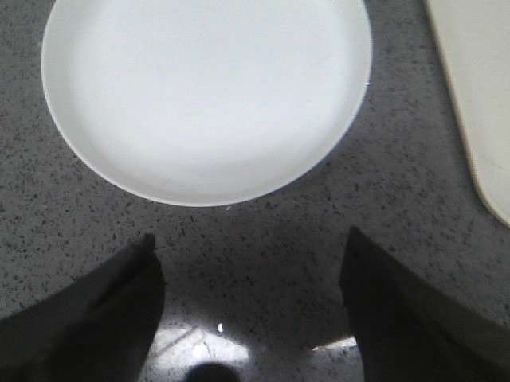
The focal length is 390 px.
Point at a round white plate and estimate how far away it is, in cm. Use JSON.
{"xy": [195, 103], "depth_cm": 23.1}
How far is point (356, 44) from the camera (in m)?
0.22
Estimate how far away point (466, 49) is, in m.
0.23
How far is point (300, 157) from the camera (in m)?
0.21
